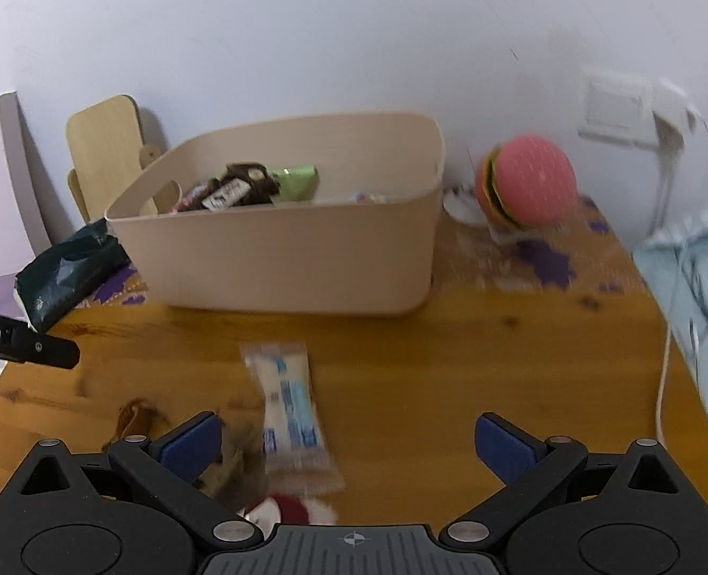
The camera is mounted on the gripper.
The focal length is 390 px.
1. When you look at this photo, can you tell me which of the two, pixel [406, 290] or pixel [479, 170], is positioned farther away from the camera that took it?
I think pixel [479, 170].
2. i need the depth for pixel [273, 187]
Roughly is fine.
Maybe 37 centimeters.
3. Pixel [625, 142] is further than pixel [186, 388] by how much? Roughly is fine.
Something like 10 centimeters.
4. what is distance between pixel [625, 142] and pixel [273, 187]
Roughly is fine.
Estimated: 44 centimeters.
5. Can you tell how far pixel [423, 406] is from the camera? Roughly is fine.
It's 27 centimeters away.
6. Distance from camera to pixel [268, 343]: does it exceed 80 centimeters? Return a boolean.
False
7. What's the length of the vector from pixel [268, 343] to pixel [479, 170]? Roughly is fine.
Straight line: 25 centimeters.
